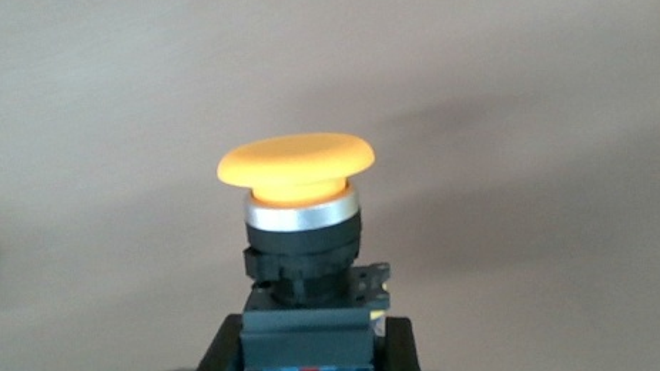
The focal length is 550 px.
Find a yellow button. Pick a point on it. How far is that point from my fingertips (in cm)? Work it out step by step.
Where the fingertips would meet: at (320, 347), depth ≈ 16.4 cm
Yellow button: at (294, 171), depth ≈ 12.6 cm
Forward = object depth - fingertip depth = 12.6 - 16.4 = -3.8 cm
Right of the fingertips ≈ -0.3 cm
Down from the fingertips ≈ -5.4 cm
Total distance = √(forward² + right² + down²) = √((-3.8)² + (-0.3)² + (-5.4)²) = 6.6 cm
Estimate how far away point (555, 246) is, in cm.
26.8
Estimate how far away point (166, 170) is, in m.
0.258
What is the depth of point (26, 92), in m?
0.251
